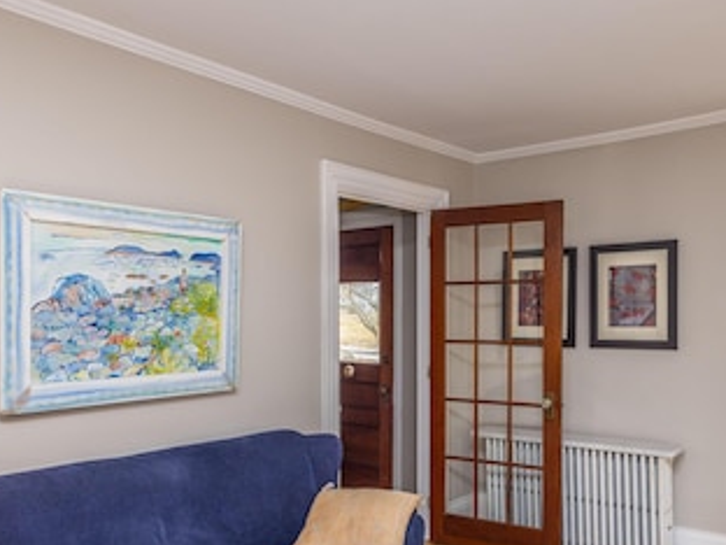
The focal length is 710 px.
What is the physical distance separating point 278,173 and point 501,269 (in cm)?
150

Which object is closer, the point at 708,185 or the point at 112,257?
the point at 112,257

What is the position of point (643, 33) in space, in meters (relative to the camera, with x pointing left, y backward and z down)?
(-1.08, -2.79, -0.90)

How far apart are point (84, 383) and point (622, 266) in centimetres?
292

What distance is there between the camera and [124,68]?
9.66 feet

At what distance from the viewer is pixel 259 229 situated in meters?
3.39

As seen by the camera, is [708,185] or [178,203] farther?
[708,185]

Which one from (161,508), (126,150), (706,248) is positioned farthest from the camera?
(706,248)

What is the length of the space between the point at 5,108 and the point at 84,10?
1.51 ft

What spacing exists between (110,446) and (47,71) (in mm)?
1376

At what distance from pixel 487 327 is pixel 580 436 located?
34.0 inches

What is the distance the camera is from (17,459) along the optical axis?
2.50 meters

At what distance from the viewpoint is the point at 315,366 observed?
11.9ft

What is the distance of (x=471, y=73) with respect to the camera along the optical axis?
129 inches

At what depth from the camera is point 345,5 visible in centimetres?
263

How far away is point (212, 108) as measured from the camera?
3.25 m

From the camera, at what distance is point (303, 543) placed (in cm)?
267

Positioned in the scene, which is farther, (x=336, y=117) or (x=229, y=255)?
(x=336, y=117)

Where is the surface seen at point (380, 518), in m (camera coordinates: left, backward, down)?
(-0.07, -2.65, 0.95)

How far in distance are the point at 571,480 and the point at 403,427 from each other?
1318mm

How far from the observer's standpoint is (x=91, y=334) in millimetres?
2684

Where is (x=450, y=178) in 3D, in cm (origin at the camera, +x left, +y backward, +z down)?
(-57, -463, -58)

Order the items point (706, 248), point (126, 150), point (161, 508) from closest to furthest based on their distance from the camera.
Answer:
point (161, 508), point (126, 150), point (706, 248)
